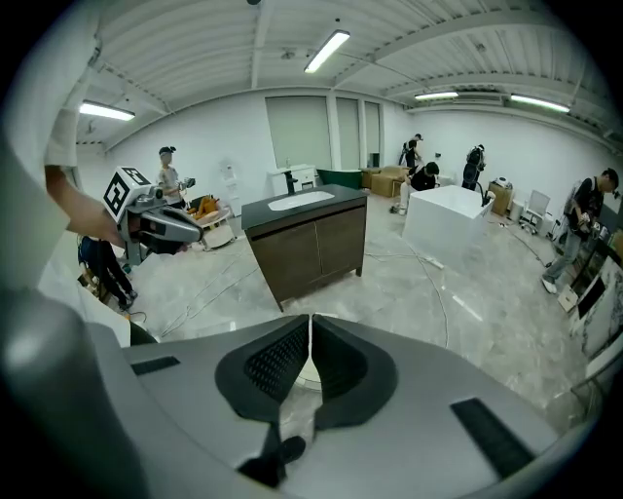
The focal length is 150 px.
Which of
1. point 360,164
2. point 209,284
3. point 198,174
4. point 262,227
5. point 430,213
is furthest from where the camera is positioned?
point 360,164

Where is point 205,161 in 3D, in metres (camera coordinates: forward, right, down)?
(2.381, -2.267, -1.699)

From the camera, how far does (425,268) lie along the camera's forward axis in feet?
4.055

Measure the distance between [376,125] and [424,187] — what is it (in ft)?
9.684

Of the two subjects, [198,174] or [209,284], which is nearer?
[209,284]

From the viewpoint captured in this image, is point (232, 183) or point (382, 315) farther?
point (232, 183)

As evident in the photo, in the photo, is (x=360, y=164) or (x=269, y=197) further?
(x=360, y=164)

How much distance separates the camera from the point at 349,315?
0.992m

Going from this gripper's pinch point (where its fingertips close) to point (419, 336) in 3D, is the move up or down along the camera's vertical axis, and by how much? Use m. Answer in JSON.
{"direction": "down", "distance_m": 0.561}

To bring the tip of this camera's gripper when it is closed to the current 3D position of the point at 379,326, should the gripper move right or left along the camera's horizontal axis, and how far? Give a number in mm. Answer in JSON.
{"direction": "right", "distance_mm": 434}

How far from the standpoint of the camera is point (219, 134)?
224.3cm

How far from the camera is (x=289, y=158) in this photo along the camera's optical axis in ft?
10.152

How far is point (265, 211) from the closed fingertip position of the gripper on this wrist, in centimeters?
80.6

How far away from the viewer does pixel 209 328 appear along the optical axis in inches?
37.56

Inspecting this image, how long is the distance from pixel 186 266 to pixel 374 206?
323.9 cm

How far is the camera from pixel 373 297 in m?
1.087

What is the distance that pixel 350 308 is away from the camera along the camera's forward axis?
103.7 cm

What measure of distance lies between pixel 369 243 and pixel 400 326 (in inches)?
39.95

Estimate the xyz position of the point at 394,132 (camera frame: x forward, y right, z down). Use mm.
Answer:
(3454, 2331, -3323)

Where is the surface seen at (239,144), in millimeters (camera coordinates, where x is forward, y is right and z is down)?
(2517, -1577, -2052)

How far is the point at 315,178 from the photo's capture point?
10.827ft

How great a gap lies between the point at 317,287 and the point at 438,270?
1181mm

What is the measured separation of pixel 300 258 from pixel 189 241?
71.9 cm

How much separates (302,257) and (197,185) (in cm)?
323.0

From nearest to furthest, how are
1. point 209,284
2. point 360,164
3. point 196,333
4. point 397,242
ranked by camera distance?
point 196,333
point 209,284
point 397,242
point 360,164

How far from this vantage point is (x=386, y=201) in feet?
9.164

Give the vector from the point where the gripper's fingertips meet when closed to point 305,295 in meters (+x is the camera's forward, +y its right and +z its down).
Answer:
(1.077, -0.084, 0.377)
